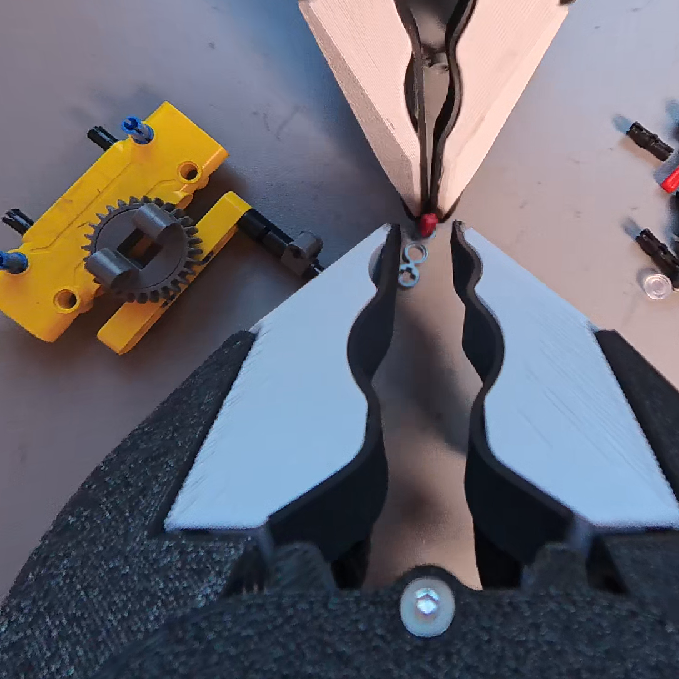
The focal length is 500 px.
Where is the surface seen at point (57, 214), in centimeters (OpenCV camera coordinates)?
(-7.5, -3.7, 15.4)

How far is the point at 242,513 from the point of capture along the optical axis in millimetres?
71

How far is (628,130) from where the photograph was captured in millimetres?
144

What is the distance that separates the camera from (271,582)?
68 millimetres

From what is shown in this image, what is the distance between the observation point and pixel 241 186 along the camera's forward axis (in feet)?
0.540

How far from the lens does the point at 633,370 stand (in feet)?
0.259

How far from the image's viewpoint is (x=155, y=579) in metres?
0.066

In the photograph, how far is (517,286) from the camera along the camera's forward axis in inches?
3.98

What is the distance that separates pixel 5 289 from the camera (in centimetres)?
15.6

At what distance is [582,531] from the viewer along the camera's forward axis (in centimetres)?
6.2
